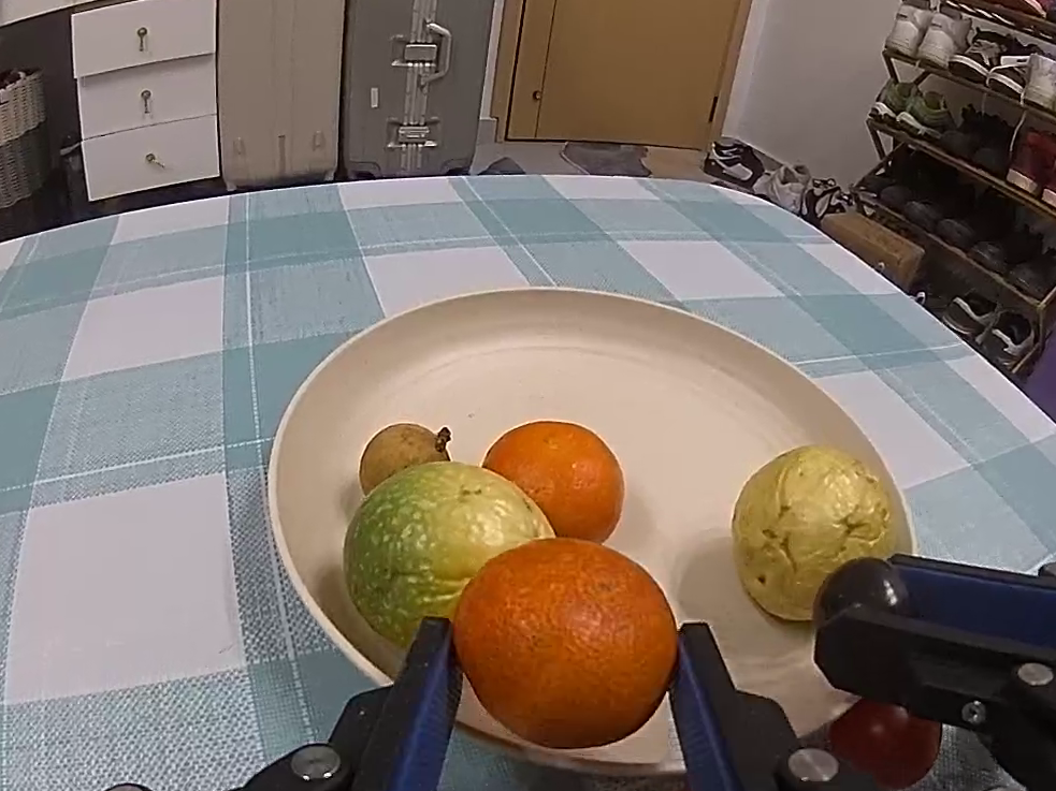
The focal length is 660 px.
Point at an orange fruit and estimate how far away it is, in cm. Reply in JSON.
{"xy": [567, 634], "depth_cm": 10.2}
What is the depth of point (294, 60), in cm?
129.7
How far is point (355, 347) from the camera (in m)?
0.215
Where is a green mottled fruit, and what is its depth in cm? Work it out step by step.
Location: (430, 523)
Endpoints: (351, 599), (505, 479)
Apparent size = √((505 − 351)² + (599 − 479)²) = 195 px
True size ≈ 4.3 cm
Depth = focal length × true size ÷ apparent size = 660 × 4.3 ÷ 195 = 14.6 cm
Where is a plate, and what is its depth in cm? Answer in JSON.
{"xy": [692, 407], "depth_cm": 25.4}
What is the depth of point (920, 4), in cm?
139.0
